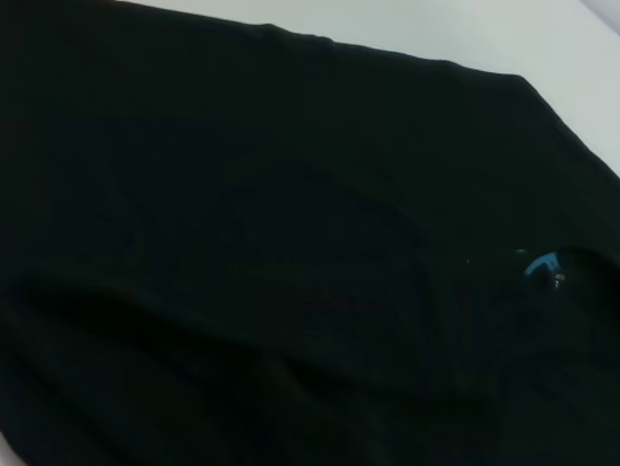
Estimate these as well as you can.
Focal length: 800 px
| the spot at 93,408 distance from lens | 235 mm |
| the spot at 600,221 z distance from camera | 543 mm |
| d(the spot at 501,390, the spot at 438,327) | 38 mm |
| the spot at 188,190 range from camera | 344 mm |
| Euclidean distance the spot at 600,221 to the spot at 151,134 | 324 mm |
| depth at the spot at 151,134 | 363 mm |
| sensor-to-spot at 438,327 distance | 358 mm |
